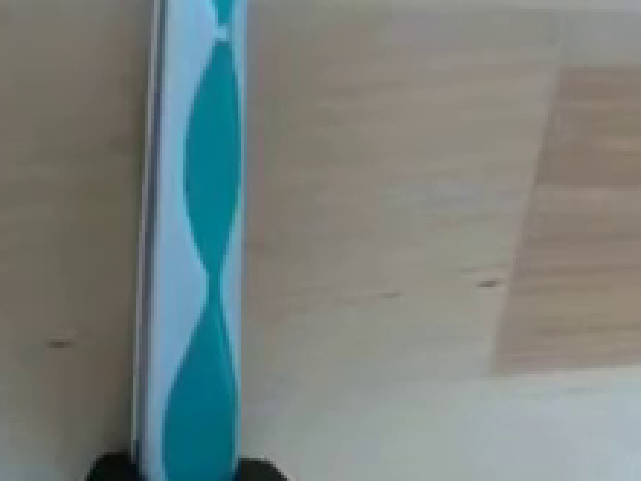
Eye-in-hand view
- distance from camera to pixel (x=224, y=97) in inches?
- 3.6 inches
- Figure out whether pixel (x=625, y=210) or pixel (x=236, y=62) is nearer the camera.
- pixel (x=236, y=62)
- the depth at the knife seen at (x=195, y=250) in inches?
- 3.7 inches
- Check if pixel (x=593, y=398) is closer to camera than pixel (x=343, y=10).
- no
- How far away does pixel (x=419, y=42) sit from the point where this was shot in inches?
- 3.8 inches
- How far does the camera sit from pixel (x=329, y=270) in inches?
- 4.0 inches
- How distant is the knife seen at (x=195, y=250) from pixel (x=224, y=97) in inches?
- 0.6 inches
